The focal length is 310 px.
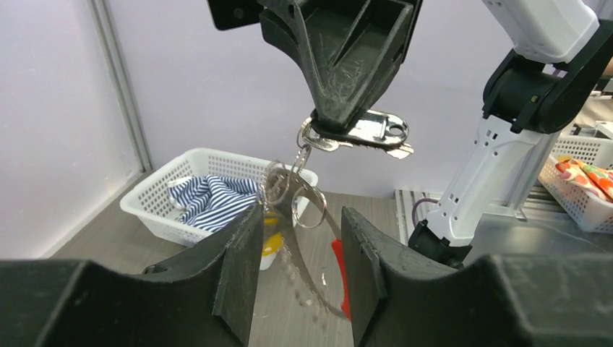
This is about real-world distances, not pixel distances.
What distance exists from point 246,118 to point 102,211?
1.365 feet

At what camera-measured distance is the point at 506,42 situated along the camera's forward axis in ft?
2.04

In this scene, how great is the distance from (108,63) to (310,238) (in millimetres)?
648

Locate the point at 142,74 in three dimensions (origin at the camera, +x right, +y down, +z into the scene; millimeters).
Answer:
(-415, -256, 787)

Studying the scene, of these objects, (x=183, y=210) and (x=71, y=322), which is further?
(x=183, y=210)

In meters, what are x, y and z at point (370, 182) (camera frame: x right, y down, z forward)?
(0.174, 0.019, 0.847)

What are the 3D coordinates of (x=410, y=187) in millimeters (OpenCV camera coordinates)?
(278, 32, 835)

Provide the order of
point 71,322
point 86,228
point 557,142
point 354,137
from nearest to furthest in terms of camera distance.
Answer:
1. point 71,322
2. point 354,137
3. point 86,228
4. point 557,142

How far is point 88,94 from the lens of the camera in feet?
2.35

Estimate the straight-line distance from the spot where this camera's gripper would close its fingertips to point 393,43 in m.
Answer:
0.10

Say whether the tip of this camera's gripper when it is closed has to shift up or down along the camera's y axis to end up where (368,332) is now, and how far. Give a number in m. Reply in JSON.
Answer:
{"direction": "down", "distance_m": 0.024}

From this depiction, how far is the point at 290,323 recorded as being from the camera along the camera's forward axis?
1.707ft

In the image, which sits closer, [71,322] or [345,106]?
[71,322]

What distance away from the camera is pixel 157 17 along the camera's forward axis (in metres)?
0.70

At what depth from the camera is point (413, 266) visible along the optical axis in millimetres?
74

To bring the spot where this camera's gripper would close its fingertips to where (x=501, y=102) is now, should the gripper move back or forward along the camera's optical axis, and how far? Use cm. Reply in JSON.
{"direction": "forward", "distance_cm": 24.9}

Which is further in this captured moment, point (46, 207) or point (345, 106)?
point (46, 207)

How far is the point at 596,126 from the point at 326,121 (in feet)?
4.88

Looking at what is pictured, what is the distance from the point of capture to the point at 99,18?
0.70 metres

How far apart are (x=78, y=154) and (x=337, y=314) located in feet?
2.19

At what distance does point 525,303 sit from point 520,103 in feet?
1.42

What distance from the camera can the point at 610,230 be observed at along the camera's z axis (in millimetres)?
700

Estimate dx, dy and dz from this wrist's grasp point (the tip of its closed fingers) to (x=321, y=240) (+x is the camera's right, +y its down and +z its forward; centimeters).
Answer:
(3.5, 12.4, 53.4)

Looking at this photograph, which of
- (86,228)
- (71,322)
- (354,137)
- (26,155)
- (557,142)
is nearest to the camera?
(71,322)

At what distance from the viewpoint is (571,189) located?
725 millimetres

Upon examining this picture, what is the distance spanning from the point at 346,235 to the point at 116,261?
654 millimetres

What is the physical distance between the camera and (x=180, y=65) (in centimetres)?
75.7
